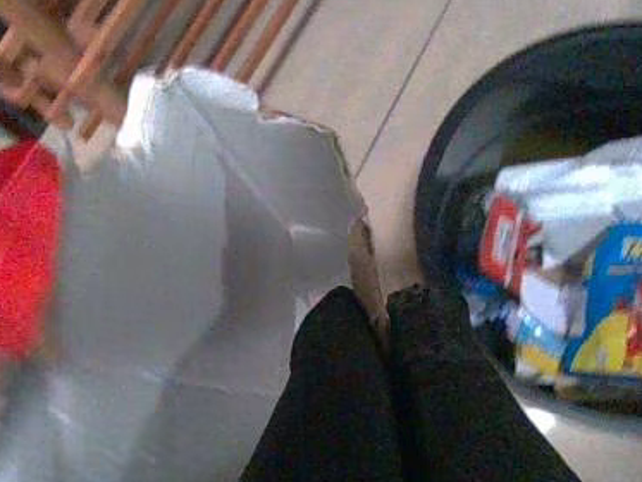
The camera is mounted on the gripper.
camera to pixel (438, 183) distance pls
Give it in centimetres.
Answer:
Approx. 52.6 centimetres.
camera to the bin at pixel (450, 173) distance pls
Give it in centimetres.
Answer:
Approx. 54.0 centimetres.
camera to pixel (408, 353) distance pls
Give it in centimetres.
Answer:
Approx. 7.6 centimetres.
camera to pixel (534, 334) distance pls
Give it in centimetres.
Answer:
Approx. 51.8 centimetres.
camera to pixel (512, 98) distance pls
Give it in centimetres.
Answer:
Approx. 54.0 centimetres.
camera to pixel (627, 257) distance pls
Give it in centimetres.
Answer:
Approx. 50.0 centimetres.
